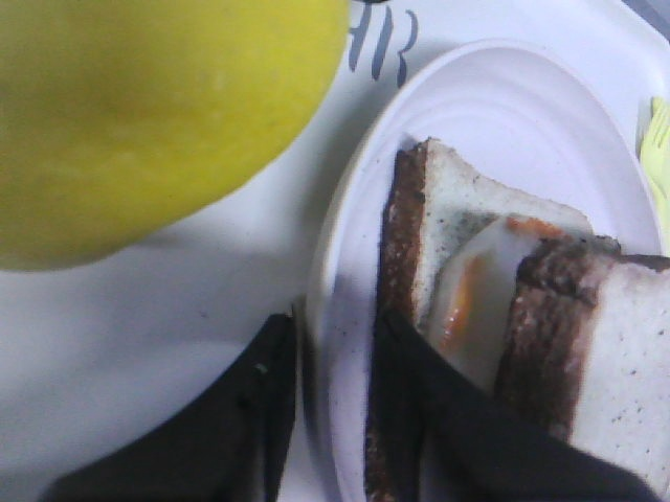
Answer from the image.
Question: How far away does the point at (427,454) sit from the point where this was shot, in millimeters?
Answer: 80 millimeters

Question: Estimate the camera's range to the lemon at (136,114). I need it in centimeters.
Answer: 6.6 centimeters

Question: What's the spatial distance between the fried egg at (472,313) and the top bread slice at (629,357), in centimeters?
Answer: 4.3 centimeters

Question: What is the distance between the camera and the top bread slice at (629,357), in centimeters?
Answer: 13.6 centimeters

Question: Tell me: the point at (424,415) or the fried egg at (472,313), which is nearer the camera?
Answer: the point at (424,415)

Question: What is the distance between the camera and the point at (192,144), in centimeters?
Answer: 7.2 centimeters

